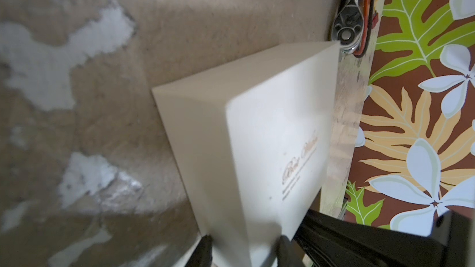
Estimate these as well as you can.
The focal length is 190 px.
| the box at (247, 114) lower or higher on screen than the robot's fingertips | higher |
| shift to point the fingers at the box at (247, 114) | 0 mm right, 70 mm up |
